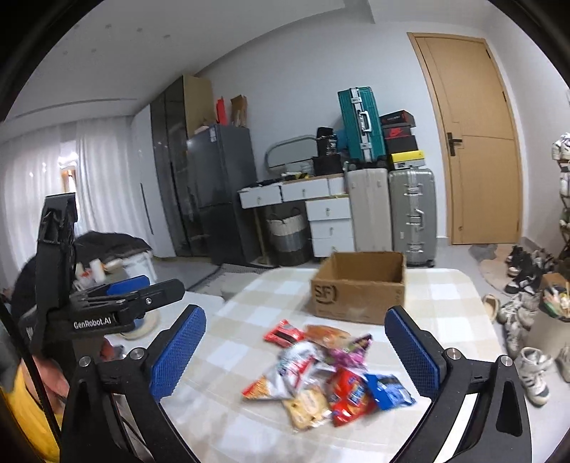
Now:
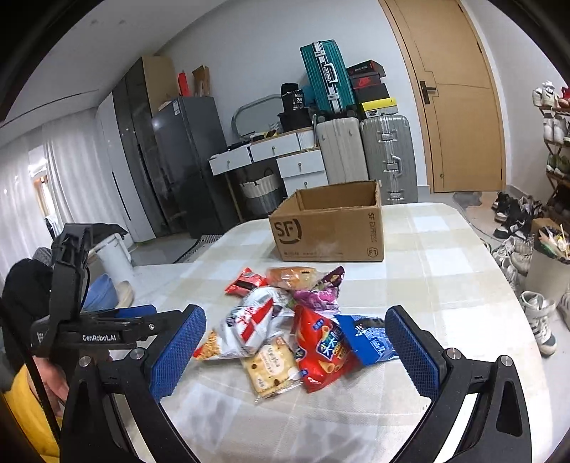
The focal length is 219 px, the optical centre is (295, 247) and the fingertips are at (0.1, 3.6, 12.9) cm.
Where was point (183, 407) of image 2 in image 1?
[227, 433]
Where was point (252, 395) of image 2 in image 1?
[290, 427]
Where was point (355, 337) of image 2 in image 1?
[377, 391]
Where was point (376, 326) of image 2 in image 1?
[392, 382]
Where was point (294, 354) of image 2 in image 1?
[328, 398]
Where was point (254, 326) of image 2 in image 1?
[301, 376]
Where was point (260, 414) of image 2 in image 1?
[296, 442]
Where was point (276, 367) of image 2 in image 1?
[312, 407]
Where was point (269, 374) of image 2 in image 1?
[306, 412]
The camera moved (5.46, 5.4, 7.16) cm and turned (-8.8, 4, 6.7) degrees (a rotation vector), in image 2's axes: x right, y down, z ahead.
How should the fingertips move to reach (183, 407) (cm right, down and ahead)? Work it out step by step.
In image 1: (227, 433)
Lens distortion: too large to triangulate
Estimated depth ≈ 20.2 cm
Right of the camera ≈ -14.7 cm
Down from the camera ≈ 21.0 cm
Offset = (right, down, depth) - fingertips = (-14.7, 21.0, 20.2) - (0.1, 3.6, 12.9) = (-14.8, 17.4, 7.3) cm
If I closed now, would that point be between the fingertips? no
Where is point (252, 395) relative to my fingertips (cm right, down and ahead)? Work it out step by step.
In image 1: (290, 427)
Lens distortion: too large to triangulate
Estimated depth ≈ 20.8 cm
Right of the camera ≈ -4.9 cm
Down from the camera ≈ 17.1 cm
Offset = (right, down, depth) - fingertips = (-4.9, 17.1, 20.8) - (0.1, 3.6, 12.9) = (-5.0, 13.5, 7.9) cm
If I closed now, would that point be between the fingertips? no
